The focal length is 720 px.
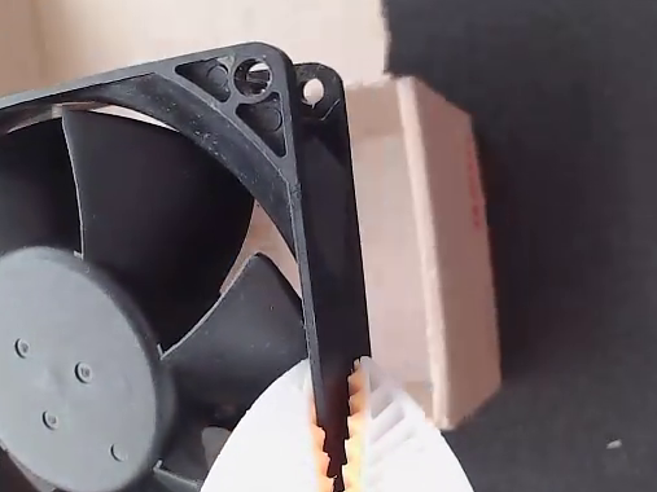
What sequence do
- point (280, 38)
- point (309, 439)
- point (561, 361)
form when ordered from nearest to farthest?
point (309, 439)
point (280, 38)
point (561, 361)

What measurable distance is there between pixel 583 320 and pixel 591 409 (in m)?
0.041

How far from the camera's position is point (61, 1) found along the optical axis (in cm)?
28.6

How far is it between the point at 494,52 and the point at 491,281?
109 millimetres

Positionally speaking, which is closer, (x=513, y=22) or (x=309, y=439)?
(x=309, y=439)

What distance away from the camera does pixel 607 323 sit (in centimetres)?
29.6

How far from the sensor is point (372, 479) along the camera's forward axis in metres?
0.115

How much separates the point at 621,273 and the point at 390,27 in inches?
6.50

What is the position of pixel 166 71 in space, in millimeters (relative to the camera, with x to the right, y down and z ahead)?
(-32, -34, 133)

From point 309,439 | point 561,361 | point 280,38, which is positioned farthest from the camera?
point 561,361

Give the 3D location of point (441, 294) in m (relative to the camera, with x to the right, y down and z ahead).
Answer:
(0.039, 0.017, 0.246)

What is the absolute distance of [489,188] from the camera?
0.322 meters

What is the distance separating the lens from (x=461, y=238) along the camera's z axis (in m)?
0.279

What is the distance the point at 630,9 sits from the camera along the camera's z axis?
29.1 centimetres

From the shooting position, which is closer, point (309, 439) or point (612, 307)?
point (309, 439)

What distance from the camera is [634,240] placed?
0.292 meters

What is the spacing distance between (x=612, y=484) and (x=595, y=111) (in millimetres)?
173

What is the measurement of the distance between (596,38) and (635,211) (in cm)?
8.3

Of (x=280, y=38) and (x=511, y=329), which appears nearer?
(x=280, y=38)

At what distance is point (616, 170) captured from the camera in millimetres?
296

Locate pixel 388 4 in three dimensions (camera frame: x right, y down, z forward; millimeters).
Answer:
(30, -124, 345)

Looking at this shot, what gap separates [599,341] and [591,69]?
0.409 feet

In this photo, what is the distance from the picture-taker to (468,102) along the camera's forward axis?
327 millimetres
